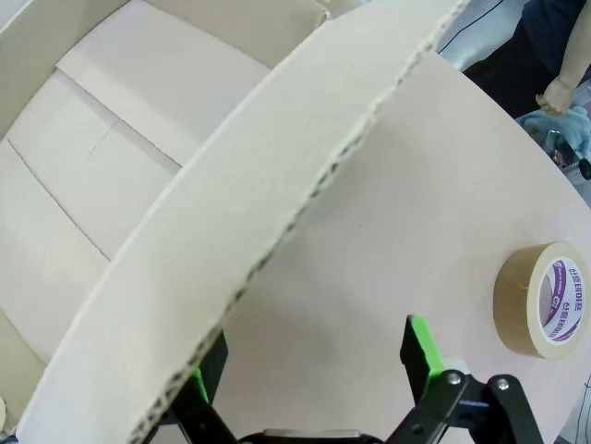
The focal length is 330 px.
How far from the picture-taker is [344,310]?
0.258m

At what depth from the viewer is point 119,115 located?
26.0cm

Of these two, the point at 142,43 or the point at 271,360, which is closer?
the point at 271,360

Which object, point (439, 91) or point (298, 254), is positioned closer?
point (298, 254)

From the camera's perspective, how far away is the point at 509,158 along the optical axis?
30.0 centimetres

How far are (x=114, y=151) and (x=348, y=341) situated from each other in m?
0.259

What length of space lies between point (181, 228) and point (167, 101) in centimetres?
17.9

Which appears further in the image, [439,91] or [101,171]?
[439,91]

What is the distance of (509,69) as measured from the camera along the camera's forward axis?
0.678 m

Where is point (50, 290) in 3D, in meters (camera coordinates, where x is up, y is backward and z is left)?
(-0.052, -0.230, 0.218)

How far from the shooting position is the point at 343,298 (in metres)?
0.259

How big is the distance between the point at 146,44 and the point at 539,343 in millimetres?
469

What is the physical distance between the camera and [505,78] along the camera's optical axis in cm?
70.2

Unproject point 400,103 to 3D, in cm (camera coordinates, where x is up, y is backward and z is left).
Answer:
(12.4, -29.4, -10.0)

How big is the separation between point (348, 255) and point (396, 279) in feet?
0.153

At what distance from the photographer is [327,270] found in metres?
0.261

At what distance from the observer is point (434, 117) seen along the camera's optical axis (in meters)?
0.296

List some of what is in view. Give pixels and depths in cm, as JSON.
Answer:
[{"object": "tape roll", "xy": [545, 302], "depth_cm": 27.9}]
